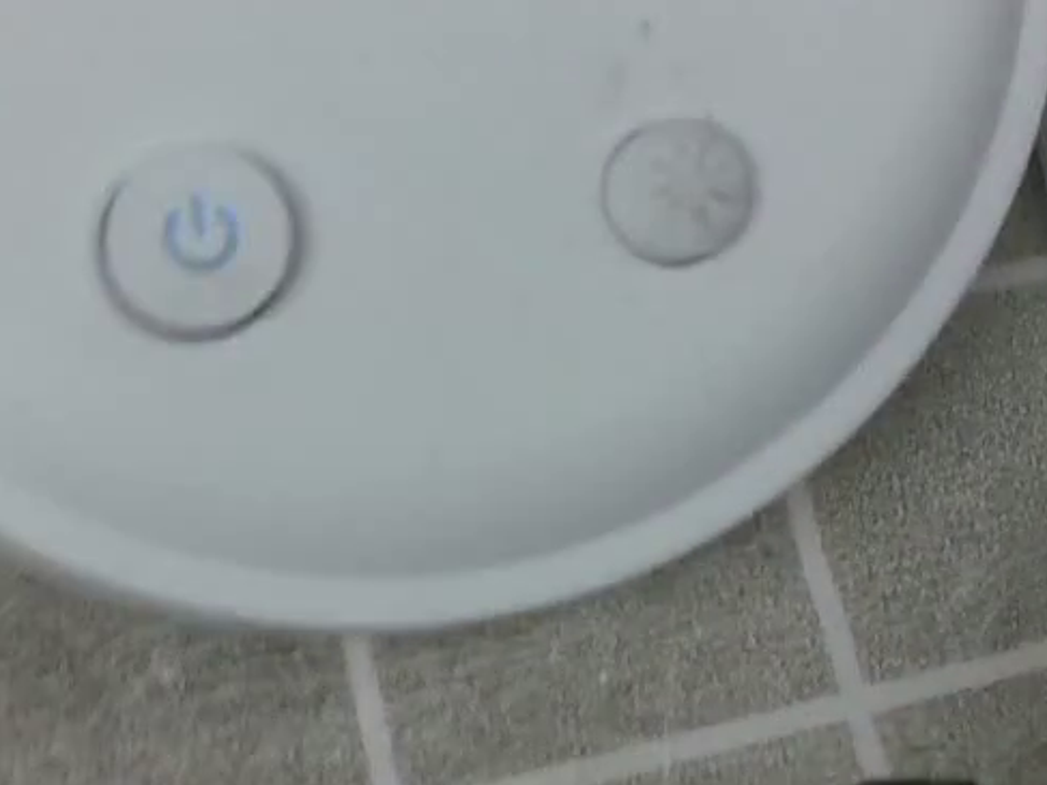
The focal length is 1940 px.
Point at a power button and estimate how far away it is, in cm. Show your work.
Position in the image: (198, 241)
Edge pixels: (101, 273), (290, 215)
Size in pixels = √((290 - 101)² + (273 - 215)²) = 198 px
Physical size ≈ 1.7 cm
Distance from the camera = focal length · physical size / size in pixels = 1940 · 1.7 / 198 = 16.7 cm
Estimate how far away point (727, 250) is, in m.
0.174
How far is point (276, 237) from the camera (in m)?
0.161
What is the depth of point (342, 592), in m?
0.164
